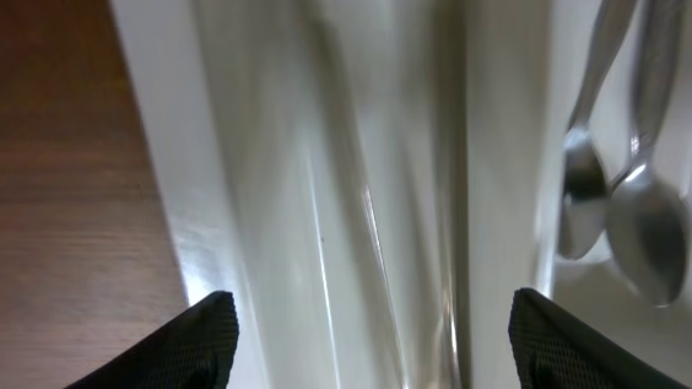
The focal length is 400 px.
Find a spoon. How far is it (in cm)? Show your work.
Location: (647, 211)
Endpoints: (647, 299), (648, 7)
Size in pixels = √((648 − 647)² + (299 − 7)²) = 292 px
True size ≈ 9.9 cm
Distance = focal length × true size / size in pixels = 400 × 9.9 / 292 = 13.6 cm
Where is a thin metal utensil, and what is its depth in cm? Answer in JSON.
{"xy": [322, 42], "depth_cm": 13.0}
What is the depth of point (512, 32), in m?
0.127
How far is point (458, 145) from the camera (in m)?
0.140
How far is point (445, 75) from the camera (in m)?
0.133
